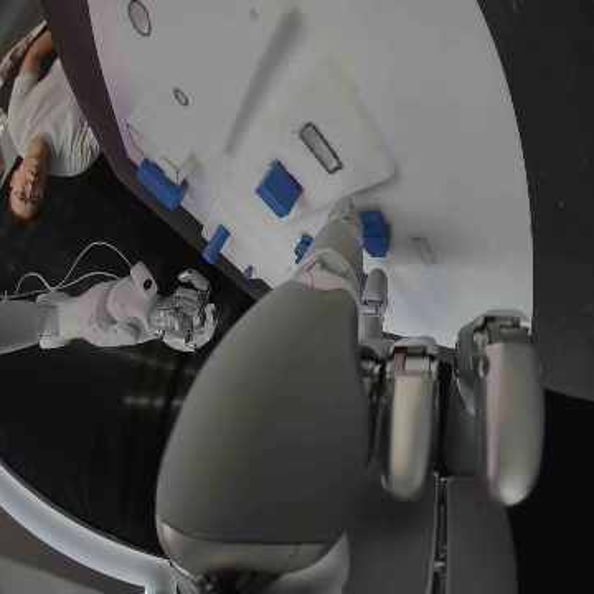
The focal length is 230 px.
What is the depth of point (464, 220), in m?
0.097
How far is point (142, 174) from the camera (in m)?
0.183
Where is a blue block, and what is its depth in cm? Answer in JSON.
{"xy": [278, 188], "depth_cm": 12.3}
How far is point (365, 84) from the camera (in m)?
0.072
